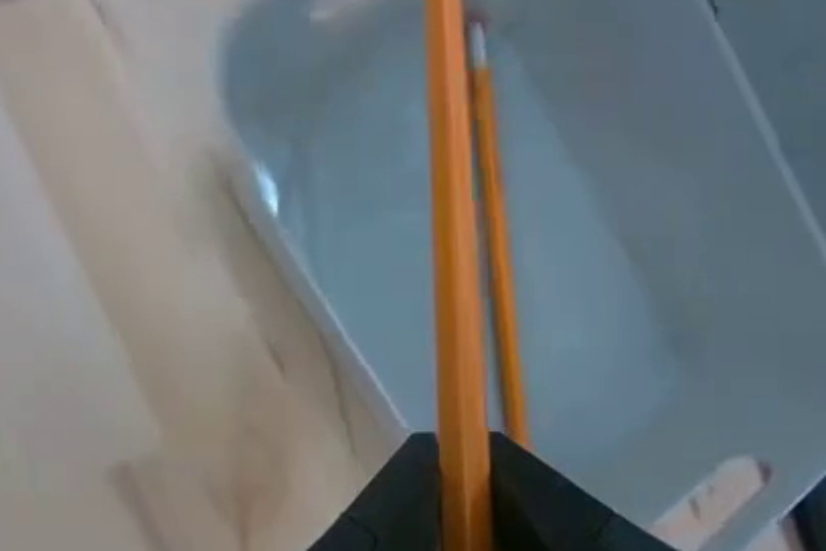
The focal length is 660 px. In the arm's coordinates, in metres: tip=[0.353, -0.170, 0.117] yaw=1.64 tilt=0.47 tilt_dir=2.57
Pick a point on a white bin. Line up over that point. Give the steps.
White bin: at (699, 351)
Spot straight below the gripper: (319, 396)
Error right in the image ~ 0.146 m
Error up in the image ~ 0.016 m
Image right, in the arm's axes = (cos(yaw), sin(yaw)) = (cos(1.64), sin(1.64)) = (-0.069, 0.998)
Image up, in the arm's axes = (-sin(yaw), cos(yaw)) = (-0.998, -0.069)
Move = error right * image right + error up * image up = 0.146 * (-0.069, 0.998) + 0.016 * (-0.998, -0.069) = (-0.026, 0.145) m
New position = tip + move = (0.353, -0.170) + (-0.026, 0.145) = (0.327, -0.025) m
Length of the move = sqrt((-0.026)**2 + 0.145**2) = 0.147 m
Lined up already (within 0.02 m)? 0.147 >= 0.02, so no
